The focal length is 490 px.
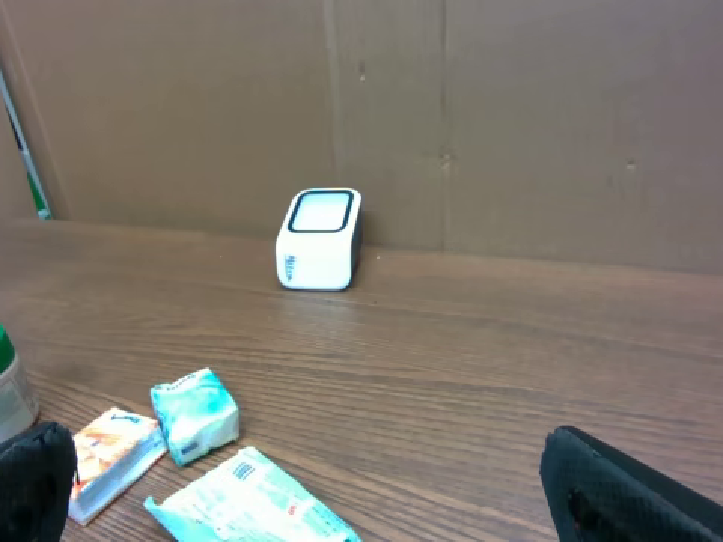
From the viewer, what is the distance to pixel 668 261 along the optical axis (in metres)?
0.559

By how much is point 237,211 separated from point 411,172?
0.296 m

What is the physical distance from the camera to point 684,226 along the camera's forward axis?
539 millimetres

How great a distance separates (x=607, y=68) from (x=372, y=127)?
25.7cm

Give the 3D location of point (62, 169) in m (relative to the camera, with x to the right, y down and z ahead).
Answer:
(-0.583, -0.199, 0.893)

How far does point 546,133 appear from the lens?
1.803 feet

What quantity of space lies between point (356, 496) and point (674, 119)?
463 millimetres

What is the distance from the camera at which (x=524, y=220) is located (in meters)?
0.598

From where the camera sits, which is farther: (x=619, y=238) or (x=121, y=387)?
(x=619, y=238)

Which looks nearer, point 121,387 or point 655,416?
point 655,416

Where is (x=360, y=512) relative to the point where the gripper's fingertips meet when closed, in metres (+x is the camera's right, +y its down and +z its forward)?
(0.009, 0.112, 0.202)

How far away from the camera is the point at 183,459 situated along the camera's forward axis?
32.6 cm

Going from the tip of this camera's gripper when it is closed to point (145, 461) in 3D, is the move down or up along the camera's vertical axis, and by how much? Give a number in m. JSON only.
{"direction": "down", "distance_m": 0.099}

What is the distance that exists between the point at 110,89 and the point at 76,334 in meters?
0.460

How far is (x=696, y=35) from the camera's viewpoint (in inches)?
18.49

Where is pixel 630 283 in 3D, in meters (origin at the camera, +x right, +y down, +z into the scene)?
(0.280, 0.013, 0.541)

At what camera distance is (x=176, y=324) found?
0.516m

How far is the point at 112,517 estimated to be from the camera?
296mm

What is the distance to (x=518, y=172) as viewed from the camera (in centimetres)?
57.8

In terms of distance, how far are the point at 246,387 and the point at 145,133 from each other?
55.1cm

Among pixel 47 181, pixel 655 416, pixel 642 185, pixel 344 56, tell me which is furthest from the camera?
pixel 47 181

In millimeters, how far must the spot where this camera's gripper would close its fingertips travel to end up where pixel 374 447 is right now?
266

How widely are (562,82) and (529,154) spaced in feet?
0.261

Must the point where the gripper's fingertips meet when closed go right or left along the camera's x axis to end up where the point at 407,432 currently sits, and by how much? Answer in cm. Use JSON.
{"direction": "right", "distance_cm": 4.2}

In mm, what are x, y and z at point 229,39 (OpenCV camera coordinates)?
(-179, -314, 644)

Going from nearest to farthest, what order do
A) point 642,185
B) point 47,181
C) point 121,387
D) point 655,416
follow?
point 655,416, point 121,387, point 642,185, point 47,181

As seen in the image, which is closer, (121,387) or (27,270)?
(121,387)
